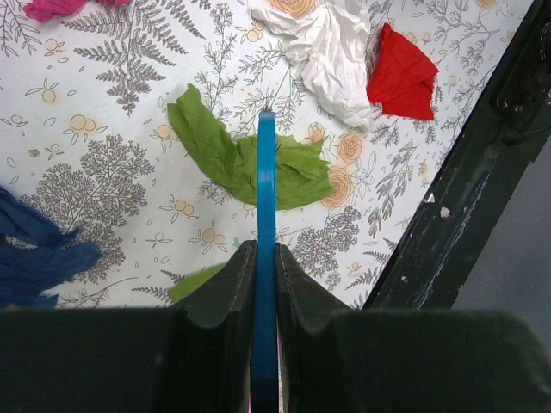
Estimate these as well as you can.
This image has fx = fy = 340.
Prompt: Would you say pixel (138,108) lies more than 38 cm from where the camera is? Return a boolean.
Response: false

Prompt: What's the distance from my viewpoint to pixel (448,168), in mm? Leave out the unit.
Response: 380

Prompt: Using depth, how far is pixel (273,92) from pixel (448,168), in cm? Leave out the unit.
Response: 22.7

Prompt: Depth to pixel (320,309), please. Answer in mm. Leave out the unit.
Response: 77

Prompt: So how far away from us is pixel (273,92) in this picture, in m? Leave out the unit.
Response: 0.288

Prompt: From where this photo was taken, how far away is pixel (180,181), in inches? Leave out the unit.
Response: 10.9

